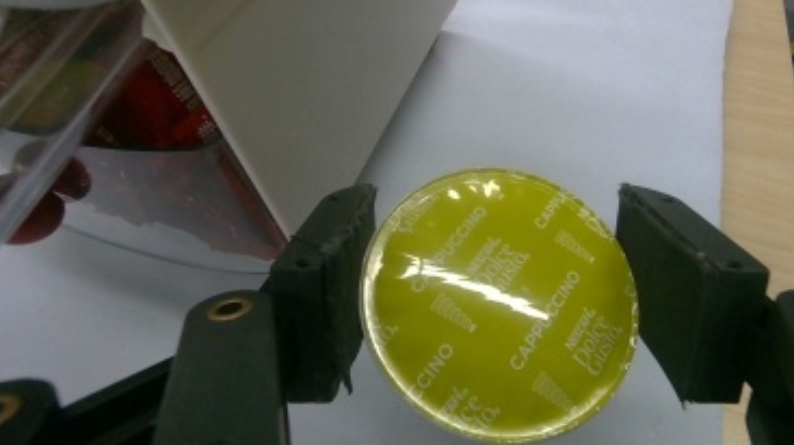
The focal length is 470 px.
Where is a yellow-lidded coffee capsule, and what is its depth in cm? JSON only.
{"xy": [500, 314], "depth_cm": 8.3}
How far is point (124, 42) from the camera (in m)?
0.076
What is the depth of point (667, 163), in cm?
19.4
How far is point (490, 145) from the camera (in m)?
0.199
